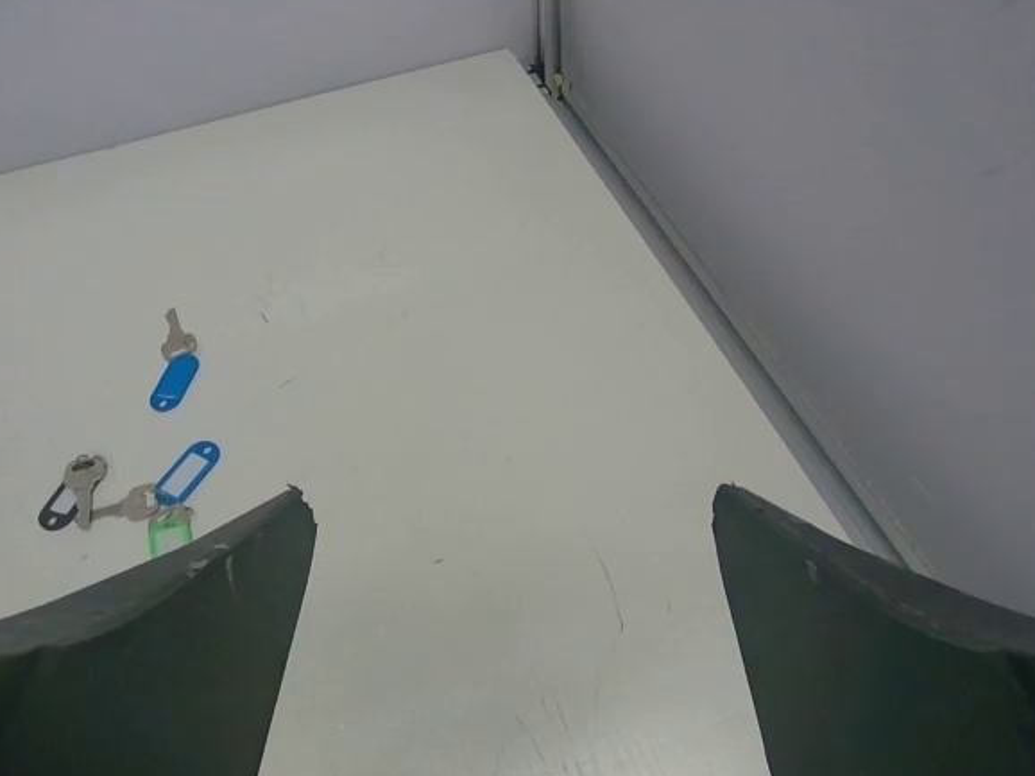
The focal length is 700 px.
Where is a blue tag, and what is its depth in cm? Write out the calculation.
Pixel: (179, 373)
Endpoints: (158, 411), (190, 355)
Size in pixels = √((190 - 158)² + (411 - 355)²) = 64 px
True size ≈ 4.6 cm
Depth = focal length · true size / size in pixels = 700 · 4.6 / 64 = 50.3 cm
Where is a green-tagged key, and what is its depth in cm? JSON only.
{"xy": [171, 529], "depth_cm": 41.6}
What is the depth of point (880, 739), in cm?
8.2
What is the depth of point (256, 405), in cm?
46.7
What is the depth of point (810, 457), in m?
0.456
